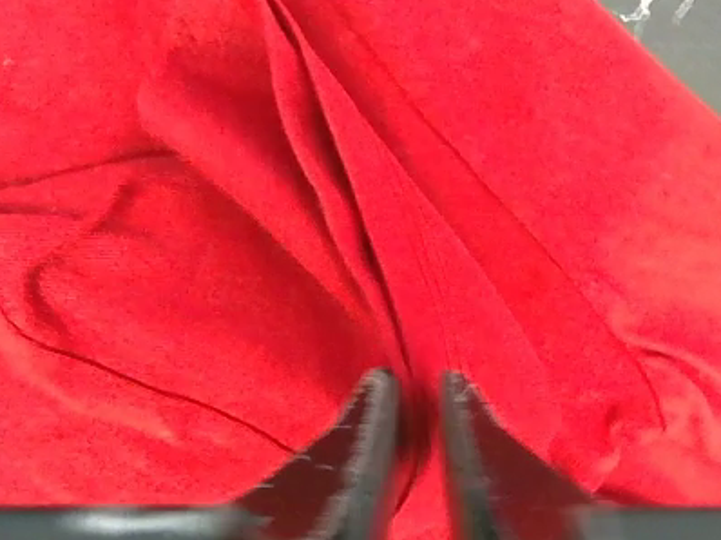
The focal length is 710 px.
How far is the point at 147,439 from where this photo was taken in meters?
0.187

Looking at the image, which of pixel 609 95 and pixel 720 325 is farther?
pixel 720 325

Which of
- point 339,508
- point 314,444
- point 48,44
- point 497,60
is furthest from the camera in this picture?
point 497,60

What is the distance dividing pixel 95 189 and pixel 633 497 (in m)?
0.187

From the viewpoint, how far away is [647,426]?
214 mm

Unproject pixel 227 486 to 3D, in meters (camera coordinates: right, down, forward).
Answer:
(-0.036, 0.059, 0.194)

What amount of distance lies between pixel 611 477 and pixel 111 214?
16.8 centimetres

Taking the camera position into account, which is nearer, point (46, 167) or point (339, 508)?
point (339, 508)

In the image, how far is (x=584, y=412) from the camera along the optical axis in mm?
215

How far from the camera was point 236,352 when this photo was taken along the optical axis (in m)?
0.182

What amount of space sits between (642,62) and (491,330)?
3.52 inches

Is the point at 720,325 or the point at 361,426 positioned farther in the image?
the point at 720,325

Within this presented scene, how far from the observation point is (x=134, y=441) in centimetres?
18.7

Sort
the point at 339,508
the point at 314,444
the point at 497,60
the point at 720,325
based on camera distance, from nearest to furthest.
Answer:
the point at 339,508
the point at 314,444
the point at 497,60
the point at 720,325

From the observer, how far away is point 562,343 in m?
0.209

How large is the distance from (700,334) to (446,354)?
0.322 ft

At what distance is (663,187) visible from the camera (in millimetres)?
206

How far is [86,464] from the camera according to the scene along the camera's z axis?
0.185m

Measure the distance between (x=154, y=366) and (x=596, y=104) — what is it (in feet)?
0.454

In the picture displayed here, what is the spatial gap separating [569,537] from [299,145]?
5.23 inches

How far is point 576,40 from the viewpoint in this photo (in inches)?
7.66

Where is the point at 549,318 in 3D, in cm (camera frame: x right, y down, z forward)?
(5.6, 1.4, 20.7)

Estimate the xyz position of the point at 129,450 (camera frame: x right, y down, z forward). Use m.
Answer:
(-0.059, 0.047, 0.187)
